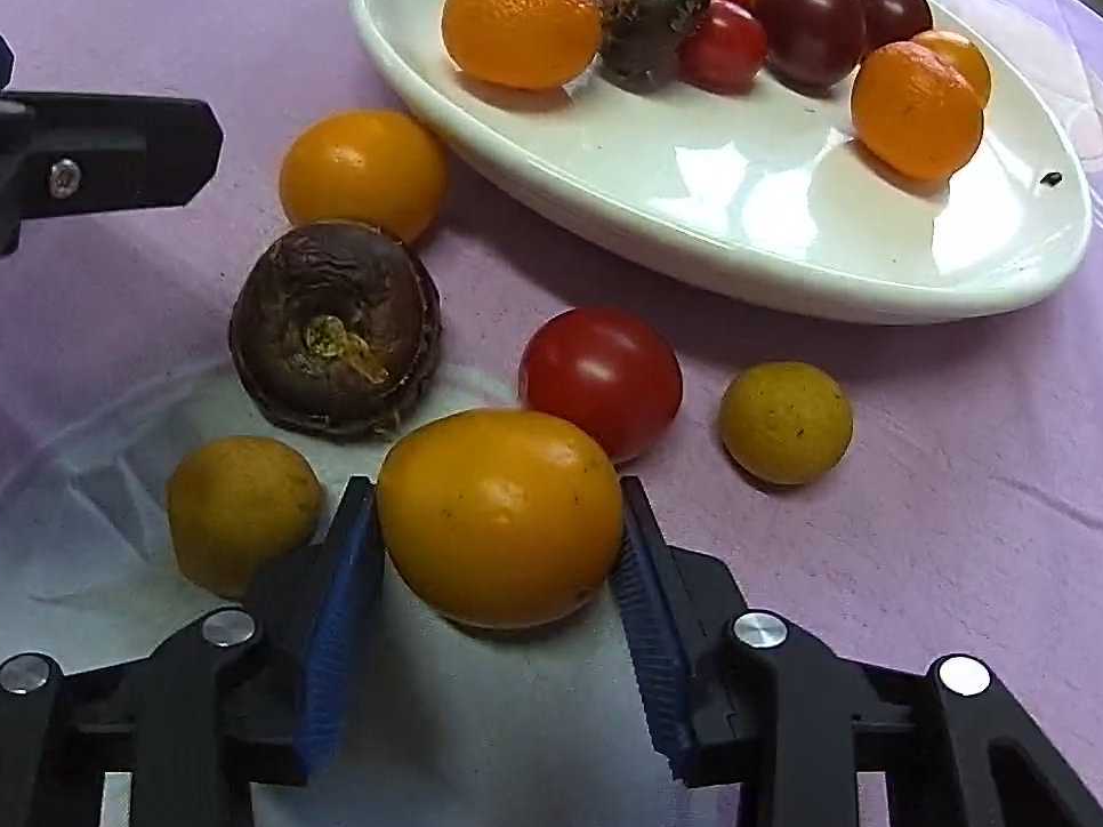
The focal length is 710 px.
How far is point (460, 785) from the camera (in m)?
0.098
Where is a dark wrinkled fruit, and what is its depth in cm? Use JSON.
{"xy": [332, 328], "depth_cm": 12.9}
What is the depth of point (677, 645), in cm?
7.8
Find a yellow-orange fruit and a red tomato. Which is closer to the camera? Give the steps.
Yellow-orange fruit: pixel (499, 513), depth ≈ 9.6 cm
Red tomato: pixel (601, 377), depth ≈ 12.3 cm
Depths: 9.6 < 12.3
Closer to the camera: yellow-orange fruit
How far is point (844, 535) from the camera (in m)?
0.130
